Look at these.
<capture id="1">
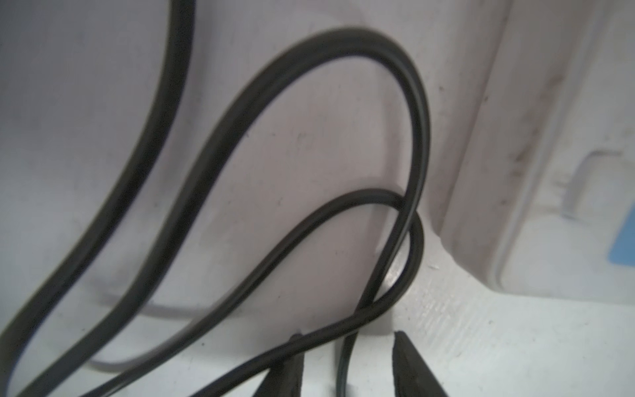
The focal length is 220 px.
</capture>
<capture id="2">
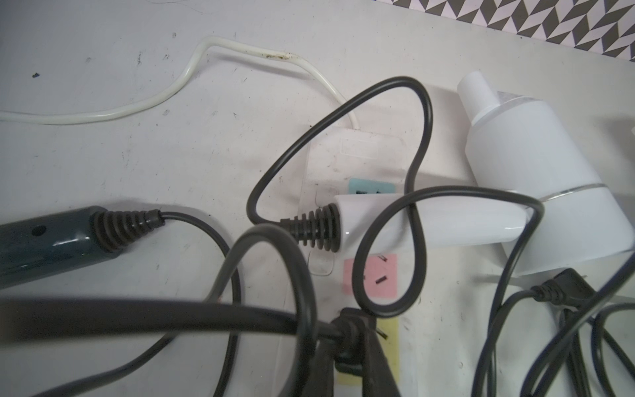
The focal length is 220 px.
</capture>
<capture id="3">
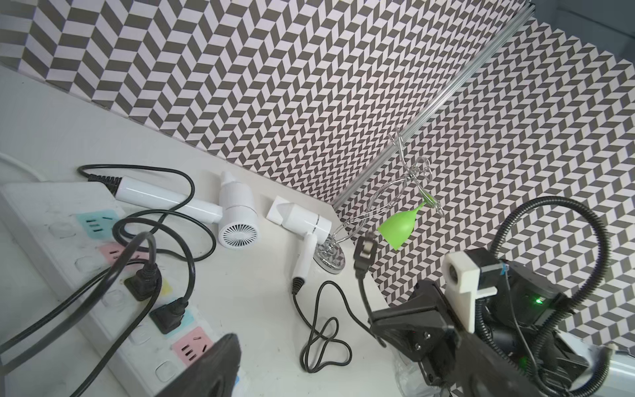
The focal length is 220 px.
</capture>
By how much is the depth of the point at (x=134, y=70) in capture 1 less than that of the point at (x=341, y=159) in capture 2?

4.2 inches

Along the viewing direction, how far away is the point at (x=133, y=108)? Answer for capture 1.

approximately 2.6 inches

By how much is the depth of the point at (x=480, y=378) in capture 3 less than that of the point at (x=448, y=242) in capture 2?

2.2 inches

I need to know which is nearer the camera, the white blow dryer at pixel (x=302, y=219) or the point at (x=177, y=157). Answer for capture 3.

the point at (x=177, y=157)

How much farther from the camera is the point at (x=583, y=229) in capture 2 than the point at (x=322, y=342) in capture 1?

1.9 inches

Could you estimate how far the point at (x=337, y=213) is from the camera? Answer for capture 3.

approximately 42.0 inches

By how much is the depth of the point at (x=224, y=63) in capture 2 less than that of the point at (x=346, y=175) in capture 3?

29.0 inches

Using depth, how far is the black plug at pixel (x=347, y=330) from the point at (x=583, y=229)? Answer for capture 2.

approximately 6.3 inches

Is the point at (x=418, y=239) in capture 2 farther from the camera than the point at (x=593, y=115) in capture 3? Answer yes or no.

no

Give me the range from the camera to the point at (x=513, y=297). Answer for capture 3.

approximately 10.2 inches

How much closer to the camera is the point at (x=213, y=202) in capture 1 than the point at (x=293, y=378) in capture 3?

10.6 inches

